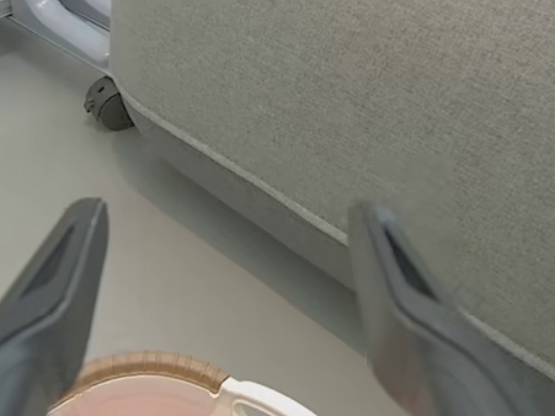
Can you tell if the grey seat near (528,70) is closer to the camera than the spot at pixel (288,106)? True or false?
True.
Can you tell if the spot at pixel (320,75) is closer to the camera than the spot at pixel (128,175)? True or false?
True.
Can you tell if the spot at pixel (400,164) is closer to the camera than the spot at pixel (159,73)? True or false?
True.
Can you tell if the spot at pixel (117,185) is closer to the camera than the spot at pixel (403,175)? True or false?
False.
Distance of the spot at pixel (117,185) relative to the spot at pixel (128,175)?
1.9cm.
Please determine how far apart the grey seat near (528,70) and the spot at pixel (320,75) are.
11.7cm.
